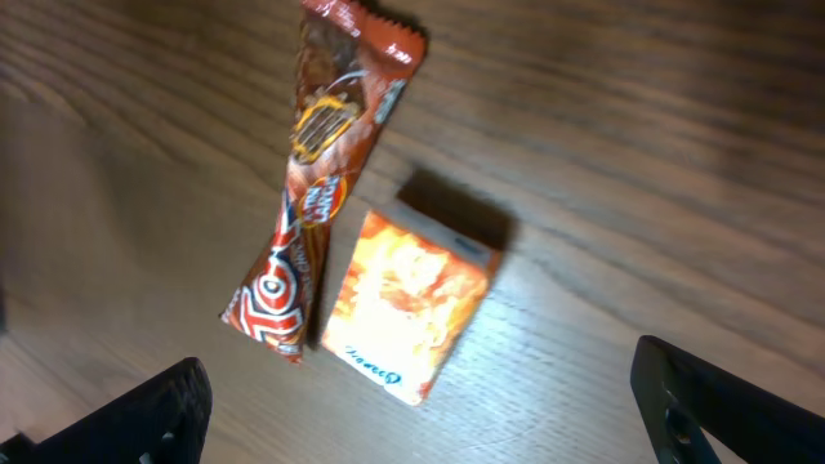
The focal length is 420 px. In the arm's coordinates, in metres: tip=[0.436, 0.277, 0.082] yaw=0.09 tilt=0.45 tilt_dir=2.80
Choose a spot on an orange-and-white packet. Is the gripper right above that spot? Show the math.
Orange-and-white packet: pixel (419, 275)
Spot straight below the gripper: (479, 289)
Offset right in the picture ≈ -0.022 m
Offset up in the picture ≈ 0.002 m
Picture right, in the arm's axes = (cos(yaw), sin(yaw)) = (cos(0.09), sin(0.09)) = (0.996, 0.090)
Picture up, in the arm's axes = (-sin(yaw), cos(yaw)) = (-0.090, 0.996)
Move = offset right × picture right + offset up × picture up = -0.022 × (0.996, 0.090) + 0.002 × (-0.090, 0.996) = (-0.022, 0.000) m
New position = tip + move = (0.436, 0.277) + (-0.022, 0.000) = (0.414, 0.277) m
Distance to move = √((-0.022)² + 0.000²) = 0.022 m
Lined up (within 0.02 m)? 0.022 ≥ 0.02, so no
